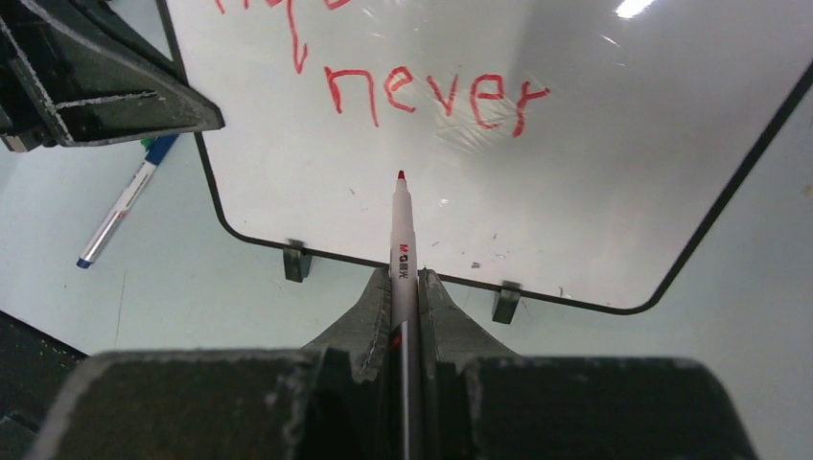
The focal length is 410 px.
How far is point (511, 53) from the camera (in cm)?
18.6
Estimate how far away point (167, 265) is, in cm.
32.7
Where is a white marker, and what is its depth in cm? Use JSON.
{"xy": [405, 345], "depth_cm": 9.8}
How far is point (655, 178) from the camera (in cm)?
20.3
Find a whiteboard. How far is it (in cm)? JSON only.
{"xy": [569, 115], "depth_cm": 19.6}
